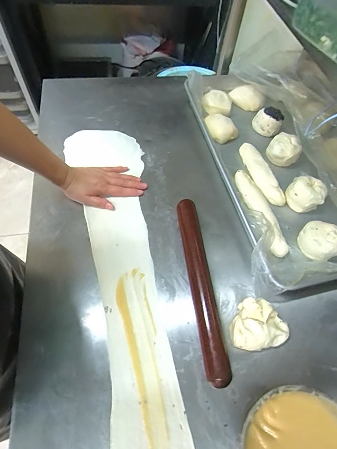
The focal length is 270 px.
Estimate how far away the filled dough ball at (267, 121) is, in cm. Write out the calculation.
Edge pixels: (274, 107), (261, 135)
True span ≈ 8.0 cm
Span in pixels = sqrt((274 - 261)^2 + (135 - 107)^2) = 31 px
Depth = focal length * true span / span in pixels = 270 * 8.0 / 31 = 69.7 cm
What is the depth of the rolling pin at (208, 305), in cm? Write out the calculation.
Edge pixels: (183, 199), (221, 388)
True span ≈ 34.0 cm
Span in pixels = sqrt((221 - 183)^2 + (388 - 199)^2) = 193 px
Depth = focal length * true span / span in pixels = 270 * 34.0 / 193 = 47.6 cm
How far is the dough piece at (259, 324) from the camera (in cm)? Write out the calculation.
Edge pixels: (229, 329), (289, 329)
True span ≈ 9.9 cm
Span in pixels = 289 - 229 = 60 px
Depth = focal length * true span / span in pixels = 270 * 9.9 / 60 = 44.5 cm
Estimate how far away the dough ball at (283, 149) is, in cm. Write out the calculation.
Edge pixels: (265, 149), (302, 149)
True span ≈ 8.4 cm
Span in pixels = 302 - 265 = 37 px
Depth = focal length * true span / span in pixels = 270 * 8.4 / 37 = 61.3 cm
